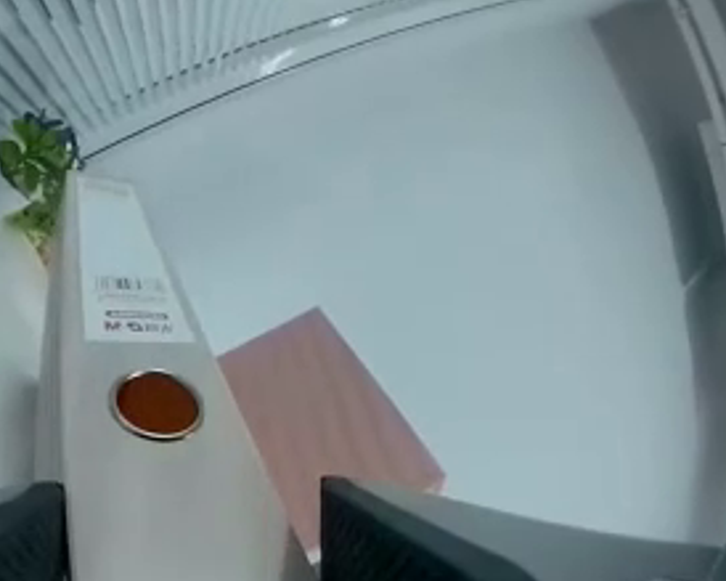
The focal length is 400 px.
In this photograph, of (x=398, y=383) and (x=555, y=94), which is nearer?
(x=398, y=383)

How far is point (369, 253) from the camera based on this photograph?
1.023m

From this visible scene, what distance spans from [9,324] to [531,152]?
1366mm

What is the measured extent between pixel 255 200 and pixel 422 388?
2.163 ft

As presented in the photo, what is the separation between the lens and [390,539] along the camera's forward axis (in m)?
0.072

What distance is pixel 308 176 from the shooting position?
94.3 centimetres

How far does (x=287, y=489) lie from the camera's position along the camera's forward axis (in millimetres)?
328

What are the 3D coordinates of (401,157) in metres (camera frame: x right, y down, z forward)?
(0.109, -0.338, 1.048)

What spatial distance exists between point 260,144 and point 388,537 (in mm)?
934

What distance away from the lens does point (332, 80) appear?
939 mm

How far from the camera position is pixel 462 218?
1137mm

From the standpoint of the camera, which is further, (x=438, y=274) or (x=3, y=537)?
(x=438, y=274)

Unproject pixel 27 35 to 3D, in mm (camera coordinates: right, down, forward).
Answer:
(-296, -256, 248)

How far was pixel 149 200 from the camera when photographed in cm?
78.4

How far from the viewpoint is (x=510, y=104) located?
120.4cm

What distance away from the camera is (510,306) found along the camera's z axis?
122.4cm

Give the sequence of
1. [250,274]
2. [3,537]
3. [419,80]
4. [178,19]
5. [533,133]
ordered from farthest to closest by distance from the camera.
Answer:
[533,133], [419,80], [250,274], [178,19], [3,537]

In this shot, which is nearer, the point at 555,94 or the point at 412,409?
the point at 412,409

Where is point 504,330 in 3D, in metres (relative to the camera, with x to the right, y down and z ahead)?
(0.413, 0.113, 1.220)

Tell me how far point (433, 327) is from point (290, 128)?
0.628m

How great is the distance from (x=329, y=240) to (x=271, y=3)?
1.853 ft

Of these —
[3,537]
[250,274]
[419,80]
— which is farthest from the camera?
[419,80]

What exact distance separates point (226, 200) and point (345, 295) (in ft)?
1.216
